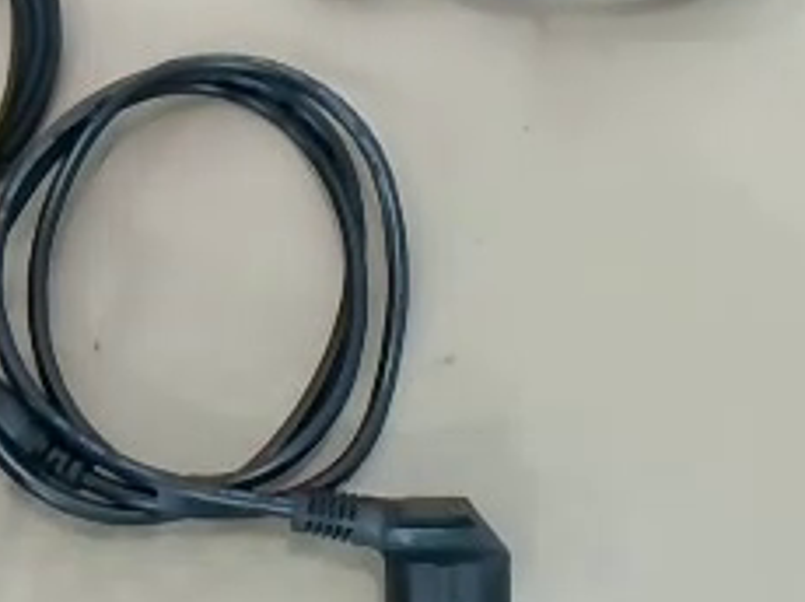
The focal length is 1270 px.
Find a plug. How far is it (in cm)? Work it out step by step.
Location: (442, 554)
Edge pixels: (382, 585), (471, 501)
Span in the image = sqrt((471 - 382)^2 + (585 - 501)^2) = 122 px
Actual span ≈ 3.7 cm
Distance = focal length * actual span / span in the image = 1270 * 3.7 / 122 = 38.5 cm
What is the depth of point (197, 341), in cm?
41.1
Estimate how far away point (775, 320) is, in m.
0.412
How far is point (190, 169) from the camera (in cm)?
42.7
